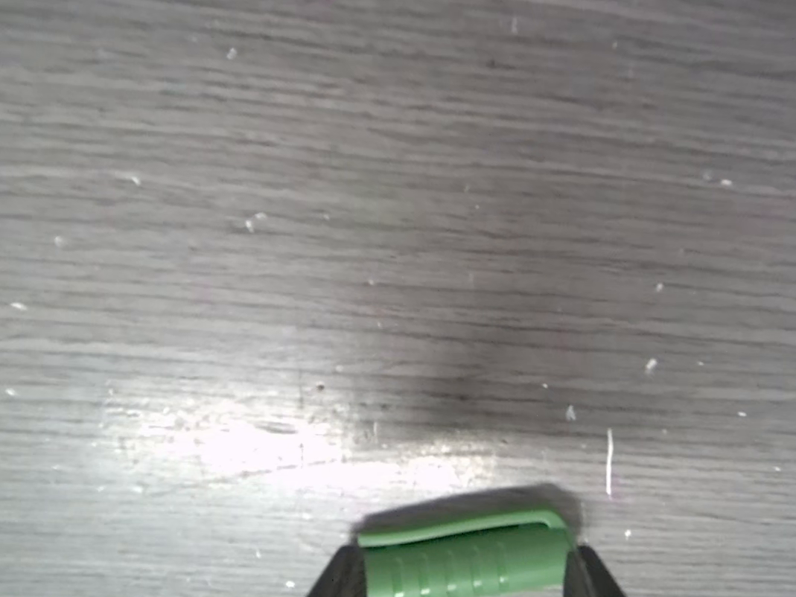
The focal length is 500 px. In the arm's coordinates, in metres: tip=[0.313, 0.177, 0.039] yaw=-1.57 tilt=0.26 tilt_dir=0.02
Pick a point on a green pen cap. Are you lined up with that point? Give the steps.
Green pen cap: at (466, 572)
Where the gripper would land: (463, 479)
Error right in the picture ~ 0.000 m
Error up in the picture ~ -0.018 m
Picture right, in the arm's axes = (cos(yaw), sin(yaw)) = (cos(-1.57), sin(-1.57)) = (0.001, -1.000)
Picture up, in the arm's axes = (-sin(yaw), cos(yaw)) = (1.000, 0.001)
Move = error right * picture right + error up * picture up = 0.000 * (0.001, -1.000) + (-0.018) * (1.000, 0.001) = (-0.018, 0.000) m
Goal = tip + move = (0.313, 0.177) + (-0.018, 0.000) = (0.295, 0.177) m
Length of the move = sqrt((-0.018)**2 + 0.000**2) = 0.018 m
Lined up (within 0.02 m)? 0.018 < 0.02, so yes
